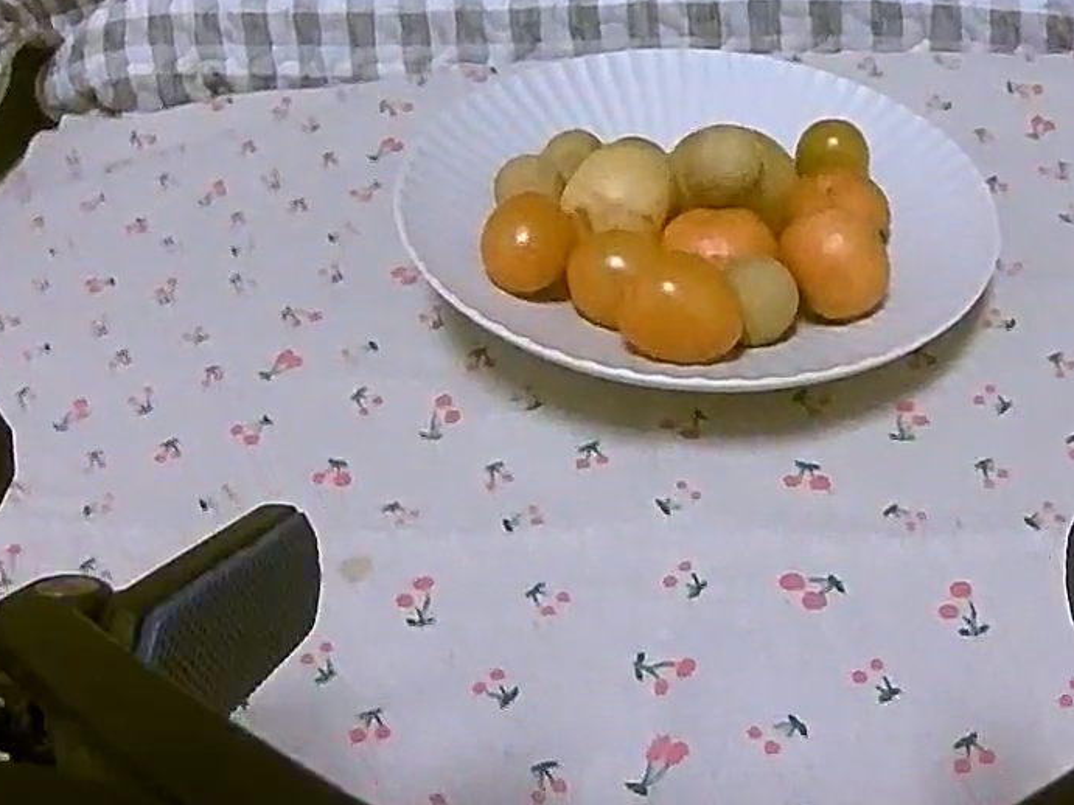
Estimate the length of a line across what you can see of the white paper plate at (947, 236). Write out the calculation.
Physical size ≈ 20.7 cm
Opposite edges: (393, 207), (1000, 231)
Size in the image = √((1000 − 393)² + (231 − 207)²) = 607 px
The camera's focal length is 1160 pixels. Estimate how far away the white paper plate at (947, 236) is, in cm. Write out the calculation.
Depth = focal length × physical size / size in the image = 1160 × 20.7 / 607 = 39.6 cm
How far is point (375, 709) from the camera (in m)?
0.274
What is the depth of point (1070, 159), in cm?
47.7
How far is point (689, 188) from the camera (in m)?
0.406
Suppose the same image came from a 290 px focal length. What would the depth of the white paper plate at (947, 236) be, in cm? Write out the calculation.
Depth = focal length × physical size / size in the image = 290 × 20.7 / 607 = 9.9 cm
